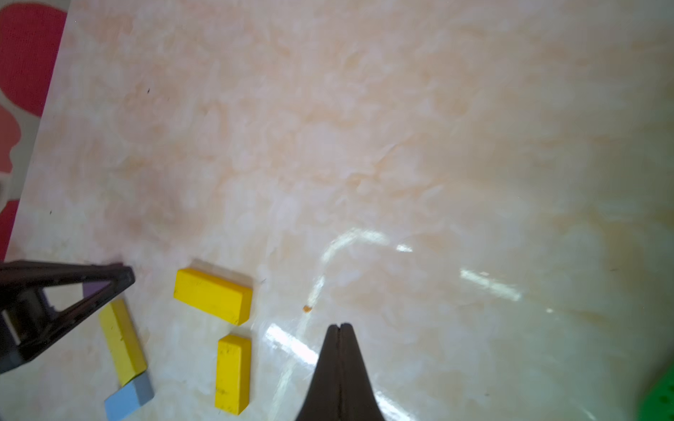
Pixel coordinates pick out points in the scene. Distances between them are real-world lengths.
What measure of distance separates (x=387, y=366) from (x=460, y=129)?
0.19 metres

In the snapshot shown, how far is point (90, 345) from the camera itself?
1.074 feet

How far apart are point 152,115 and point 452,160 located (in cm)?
36.3

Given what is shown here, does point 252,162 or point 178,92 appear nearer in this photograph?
point 252,162

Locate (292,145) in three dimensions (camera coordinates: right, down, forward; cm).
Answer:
(-4.5, -6.1, 23.9)

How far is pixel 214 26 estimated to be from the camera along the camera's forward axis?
0.28 metres

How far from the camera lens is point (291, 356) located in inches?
8.93

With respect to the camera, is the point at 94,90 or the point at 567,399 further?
the point at 94,90

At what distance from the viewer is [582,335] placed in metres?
0.16

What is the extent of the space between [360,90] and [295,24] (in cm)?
10.6

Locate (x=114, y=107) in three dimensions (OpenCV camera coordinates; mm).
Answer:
(-318, -138, 336)

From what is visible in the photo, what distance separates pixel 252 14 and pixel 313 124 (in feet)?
0.50

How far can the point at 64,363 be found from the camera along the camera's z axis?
13.59 inches

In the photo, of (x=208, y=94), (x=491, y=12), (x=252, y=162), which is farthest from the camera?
(x=208, y=94)

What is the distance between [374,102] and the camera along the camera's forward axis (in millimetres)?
215

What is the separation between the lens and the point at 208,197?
271 mm

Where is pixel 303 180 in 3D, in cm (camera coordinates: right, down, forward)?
(-3.2, -2.7, 23.3)

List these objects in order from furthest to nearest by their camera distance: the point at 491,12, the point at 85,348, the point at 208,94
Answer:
the point at 85,348, the point at 208,94, the point at 491,12

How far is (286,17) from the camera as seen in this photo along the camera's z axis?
9.88 inches

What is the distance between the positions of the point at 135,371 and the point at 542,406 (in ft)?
1.28

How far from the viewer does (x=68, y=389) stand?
340 mm

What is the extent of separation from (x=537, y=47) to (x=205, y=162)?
322 millimetres

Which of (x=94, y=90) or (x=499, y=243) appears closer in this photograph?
(x=499, y=243)
